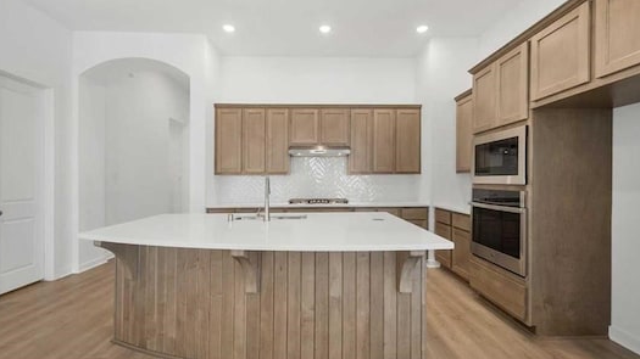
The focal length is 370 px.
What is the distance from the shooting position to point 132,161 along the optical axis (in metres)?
5.77

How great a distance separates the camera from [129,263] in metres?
2.39

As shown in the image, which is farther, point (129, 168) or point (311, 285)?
point (129, 168)

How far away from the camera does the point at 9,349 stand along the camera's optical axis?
2535mm

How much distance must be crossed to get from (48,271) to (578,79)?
5.42 metres

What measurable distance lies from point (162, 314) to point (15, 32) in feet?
11.4

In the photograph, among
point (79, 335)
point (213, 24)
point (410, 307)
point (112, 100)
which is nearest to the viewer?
point (410, 307)

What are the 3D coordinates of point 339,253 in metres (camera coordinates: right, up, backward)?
(0.12, -0.45, -2.17)

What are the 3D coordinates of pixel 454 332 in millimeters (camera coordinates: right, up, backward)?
(1035, -1184, -2759)

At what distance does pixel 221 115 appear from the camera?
5344 millimetres

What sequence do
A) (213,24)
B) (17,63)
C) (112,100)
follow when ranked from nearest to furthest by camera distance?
1. (17,63)
2. (213,24)
3. (112,100)

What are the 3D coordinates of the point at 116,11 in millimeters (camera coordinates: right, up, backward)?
(-2252, 1861, -4172)

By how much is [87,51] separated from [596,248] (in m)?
5.77

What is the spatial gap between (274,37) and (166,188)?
11.4ft

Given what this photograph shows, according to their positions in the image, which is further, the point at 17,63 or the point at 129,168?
the point at 129,168

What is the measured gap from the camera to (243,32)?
474 cm

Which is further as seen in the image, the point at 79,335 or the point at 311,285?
the point at 79,335

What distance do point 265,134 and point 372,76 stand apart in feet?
6.26

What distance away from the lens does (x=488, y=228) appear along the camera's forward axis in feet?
10.5

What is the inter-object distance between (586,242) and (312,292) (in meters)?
2.08

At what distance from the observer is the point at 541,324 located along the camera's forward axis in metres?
2.63

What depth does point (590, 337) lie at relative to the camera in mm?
2615

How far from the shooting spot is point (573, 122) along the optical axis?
105 inches
